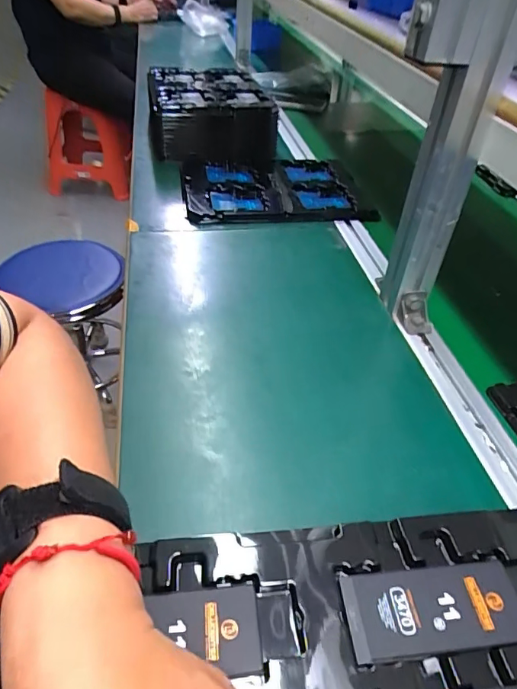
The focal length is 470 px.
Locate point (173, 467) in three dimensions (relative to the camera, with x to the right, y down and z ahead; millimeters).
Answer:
(-67, 96, 371)

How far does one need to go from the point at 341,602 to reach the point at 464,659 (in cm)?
6.5

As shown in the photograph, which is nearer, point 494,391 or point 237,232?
point 494,391

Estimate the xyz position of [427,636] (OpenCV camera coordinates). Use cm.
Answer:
(9.0, 15.5, 25.2)

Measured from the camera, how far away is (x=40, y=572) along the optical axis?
0.594 feet

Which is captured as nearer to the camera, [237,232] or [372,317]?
[372,317]

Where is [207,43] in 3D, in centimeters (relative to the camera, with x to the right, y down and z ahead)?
(-18.3, -107.1, 168.4)

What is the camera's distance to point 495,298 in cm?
58.2

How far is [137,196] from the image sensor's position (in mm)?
731

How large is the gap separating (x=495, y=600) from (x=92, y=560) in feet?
0.724

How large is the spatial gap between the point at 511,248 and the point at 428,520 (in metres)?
0.412

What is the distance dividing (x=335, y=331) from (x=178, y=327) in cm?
16.6

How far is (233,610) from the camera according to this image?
0.256 metres

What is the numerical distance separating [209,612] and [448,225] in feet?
1.311

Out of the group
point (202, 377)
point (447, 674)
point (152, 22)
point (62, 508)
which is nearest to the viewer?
point (62, 508)

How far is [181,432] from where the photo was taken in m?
0.402

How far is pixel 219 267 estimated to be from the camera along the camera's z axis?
61.8 cm

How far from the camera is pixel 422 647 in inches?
9.76

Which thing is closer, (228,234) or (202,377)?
(202,377)

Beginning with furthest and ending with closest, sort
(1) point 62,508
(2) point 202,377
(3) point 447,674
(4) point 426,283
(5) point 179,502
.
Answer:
(4) point 426,283
(2) point 202,377
(5) point 179,502
(3) point 447,674
(1) point 62,508

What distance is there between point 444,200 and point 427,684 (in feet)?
1.262

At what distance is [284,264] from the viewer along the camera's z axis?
2.011 feet

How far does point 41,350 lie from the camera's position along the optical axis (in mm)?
278
